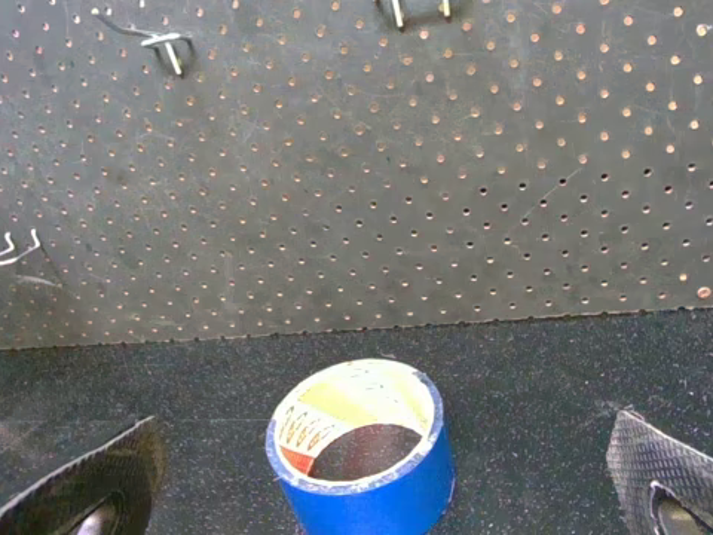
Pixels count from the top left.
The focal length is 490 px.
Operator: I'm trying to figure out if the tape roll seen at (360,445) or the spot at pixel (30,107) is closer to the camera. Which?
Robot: the tape roll seen at (360,445)
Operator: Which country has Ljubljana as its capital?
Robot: Slovenia
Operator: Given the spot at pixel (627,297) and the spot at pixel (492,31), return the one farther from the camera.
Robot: the spot at pixel (627,297)
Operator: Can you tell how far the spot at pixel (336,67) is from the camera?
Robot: about 310 millimeters
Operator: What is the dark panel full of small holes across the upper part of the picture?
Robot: A pegboard
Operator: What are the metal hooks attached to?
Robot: The dark board with holes
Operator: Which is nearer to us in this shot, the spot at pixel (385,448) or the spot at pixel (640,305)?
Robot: the spot at pixel (385,448)
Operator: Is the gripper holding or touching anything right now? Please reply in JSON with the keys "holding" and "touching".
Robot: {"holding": null, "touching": null}
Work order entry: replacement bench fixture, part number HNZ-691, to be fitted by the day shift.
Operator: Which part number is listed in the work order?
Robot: The part number listed is HNZ-691.
